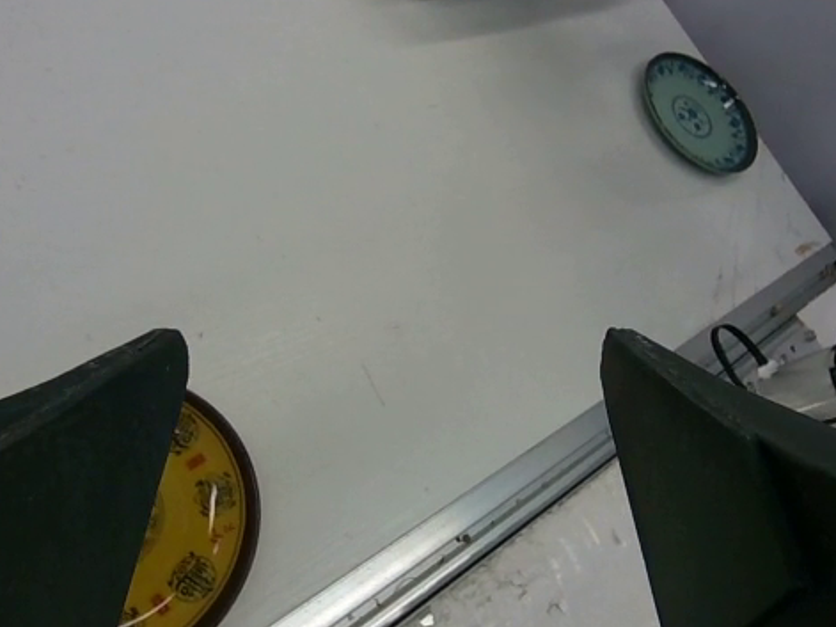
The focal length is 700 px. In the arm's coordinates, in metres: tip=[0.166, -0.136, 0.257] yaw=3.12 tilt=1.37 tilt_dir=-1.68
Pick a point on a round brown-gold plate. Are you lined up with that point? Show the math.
Round brown-gold plate: pixel (197, 549)
Where the gripper would land if it went straight down: (201, 504)
Error right in the image ≈ 0.000 m
Error up in the image ≈ -0.023 m
Image right, in the arm's axes = (cos(yaw), sin(yaw)) = (cos(3.12), sin(3.12)) = (-1.000, 0.022)
Image up, in the arm's axes = (-sin(yaw), cos(yaw)) = (-0.022, -1.000)
Move = error right · image right + error up · image up = 0.000 · (-1.000, 0.022) + (-0.023) · (-0.022, -1.000) = (0.001, 0.023) m
Target = tip + move = (0.166, -0.136) + (0.001, 0.023) = (0.167, -0.113) m
Distance to move = √(0.001² + 0.023²) = 0.023 m
Lined up (within 0.02 m)? 0.023 ≥ 0.02, so no
